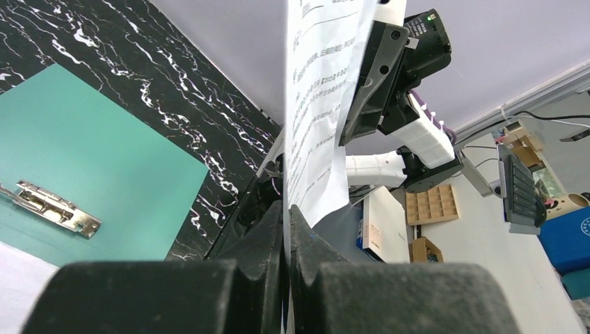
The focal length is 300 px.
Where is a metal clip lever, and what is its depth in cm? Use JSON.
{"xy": [37, 200], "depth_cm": 38.1}
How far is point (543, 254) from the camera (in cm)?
211.8
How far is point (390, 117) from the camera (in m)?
0.415
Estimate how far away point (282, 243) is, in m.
0.095
